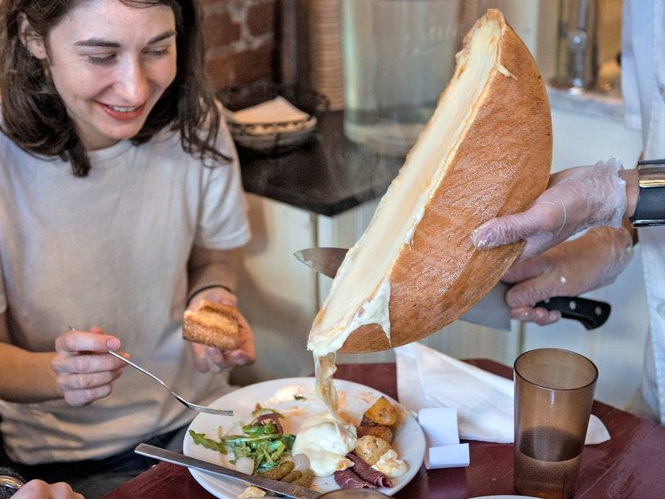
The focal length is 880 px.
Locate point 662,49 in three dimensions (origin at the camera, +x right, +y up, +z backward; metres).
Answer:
(0.50, 0.30, -1.34)

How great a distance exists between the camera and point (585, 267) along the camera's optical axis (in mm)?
1369

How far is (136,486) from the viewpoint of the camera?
3.63 feet

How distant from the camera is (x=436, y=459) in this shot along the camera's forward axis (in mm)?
1123

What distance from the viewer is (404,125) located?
2102 millimetres

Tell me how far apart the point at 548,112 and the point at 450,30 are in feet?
3.51

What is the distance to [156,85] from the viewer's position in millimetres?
1450

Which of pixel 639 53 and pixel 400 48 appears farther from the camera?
pixel 400 48

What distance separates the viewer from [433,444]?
1.18m

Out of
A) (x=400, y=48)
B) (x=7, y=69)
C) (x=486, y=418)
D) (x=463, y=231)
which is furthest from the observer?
(x=400, y=48)

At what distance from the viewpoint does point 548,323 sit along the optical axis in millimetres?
1324

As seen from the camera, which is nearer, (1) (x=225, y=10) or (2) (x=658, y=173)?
(2) (x=658, y=173)

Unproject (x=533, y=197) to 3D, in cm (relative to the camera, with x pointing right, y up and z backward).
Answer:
(24, 6, -106)

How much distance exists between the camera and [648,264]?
1.39 metres

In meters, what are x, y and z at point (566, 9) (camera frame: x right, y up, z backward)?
(0.58, 0.59, -2.19)

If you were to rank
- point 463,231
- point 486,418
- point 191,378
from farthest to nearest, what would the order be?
1. point 191,378
2. point 486,418
3. point 463,231

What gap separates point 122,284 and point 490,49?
86cm

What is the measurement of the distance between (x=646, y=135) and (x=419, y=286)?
68 cm

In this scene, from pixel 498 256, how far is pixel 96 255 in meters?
0.80

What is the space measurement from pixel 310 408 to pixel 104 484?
45 cm

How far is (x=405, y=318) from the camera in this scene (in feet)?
3.26

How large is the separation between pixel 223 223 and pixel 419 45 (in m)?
0.67

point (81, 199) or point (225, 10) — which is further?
point (225, 10)
